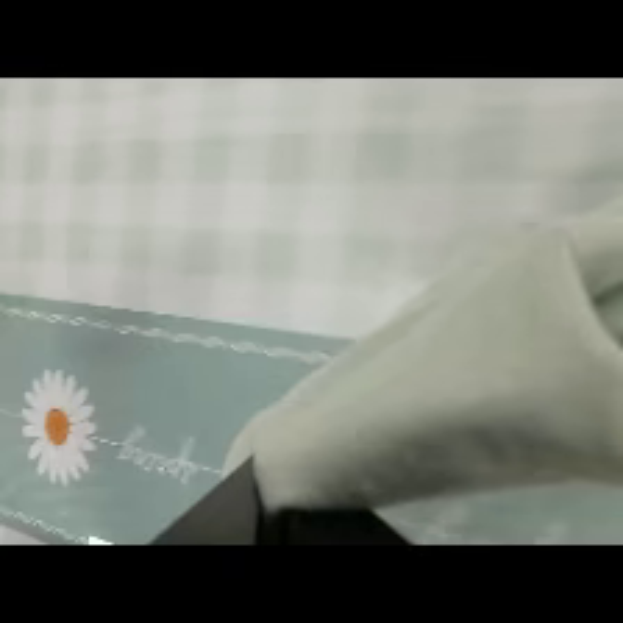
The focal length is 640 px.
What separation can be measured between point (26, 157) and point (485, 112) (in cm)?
49.6

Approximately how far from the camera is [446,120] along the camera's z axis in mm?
464

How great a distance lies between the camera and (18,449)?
2.447 feet

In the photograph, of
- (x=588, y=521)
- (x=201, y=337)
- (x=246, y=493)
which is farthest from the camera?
(x=201, y=337)

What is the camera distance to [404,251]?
1.609ft

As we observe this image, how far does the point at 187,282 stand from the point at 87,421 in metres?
0.199

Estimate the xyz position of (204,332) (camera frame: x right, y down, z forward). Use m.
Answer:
(-0.062, -0.013, 0.595)

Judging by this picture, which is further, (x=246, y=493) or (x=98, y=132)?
(x=98, y=132)

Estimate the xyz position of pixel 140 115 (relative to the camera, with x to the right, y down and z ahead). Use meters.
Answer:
(-0.127, -0.225, 0.621)

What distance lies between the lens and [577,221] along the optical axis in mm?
425

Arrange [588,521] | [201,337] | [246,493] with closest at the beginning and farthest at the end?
1. [246,493]
2. [588,521]
3. [201,337]

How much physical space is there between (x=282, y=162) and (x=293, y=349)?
0.159 metres

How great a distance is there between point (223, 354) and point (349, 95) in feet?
0.803

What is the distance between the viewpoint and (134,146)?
62.7cm

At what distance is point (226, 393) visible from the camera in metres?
0.586

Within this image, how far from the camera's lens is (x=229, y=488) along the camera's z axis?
0.161 meters

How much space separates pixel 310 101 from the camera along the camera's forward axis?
0.523 metres

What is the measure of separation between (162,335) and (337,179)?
228 mm

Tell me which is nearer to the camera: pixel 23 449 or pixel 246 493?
pixel 246 493

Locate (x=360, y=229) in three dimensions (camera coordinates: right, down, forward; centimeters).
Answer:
(7.2, -9.3, 50.8)

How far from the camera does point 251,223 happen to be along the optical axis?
1.845 ft

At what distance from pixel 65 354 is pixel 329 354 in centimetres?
32.0

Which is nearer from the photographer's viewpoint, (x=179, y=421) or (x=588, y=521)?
(x=588, y=521)
